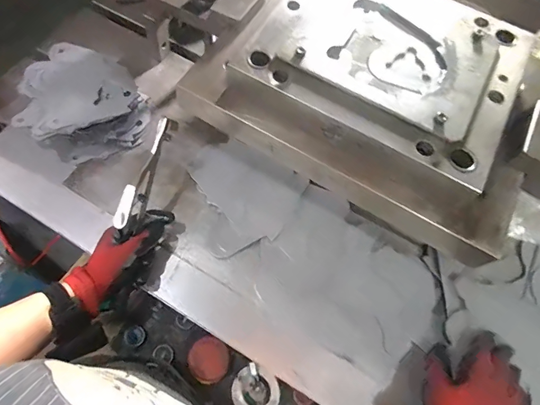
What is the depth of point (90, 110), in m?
0.583
